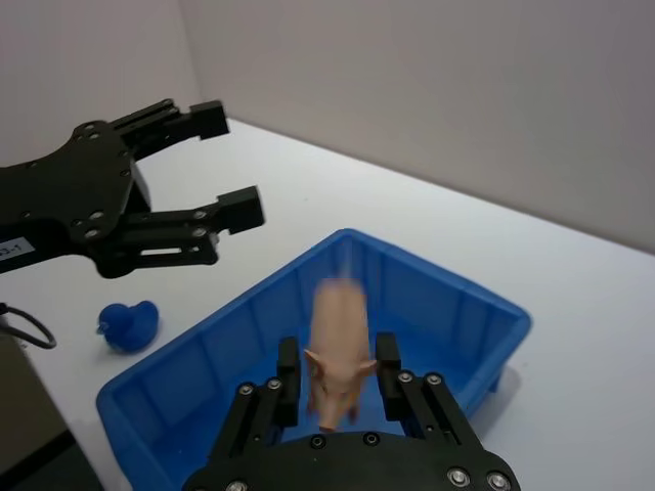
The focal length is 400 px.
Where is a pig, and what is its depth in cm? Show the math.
Position in the image: (338, 343)
Edges: (306, 357), (369, 352)
Span in the image = √((369 - 306)² + (357 - 352)²) = 63 px
Actual span ≈ 2.6 cm
Distance = focal length × actual span / span in the image = 400 × 2.6 / 63 = 16.5 cm
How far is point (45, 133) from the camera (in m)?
0.687
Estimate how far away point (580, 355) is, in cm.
32.9
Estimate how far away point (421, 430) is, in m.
0.126
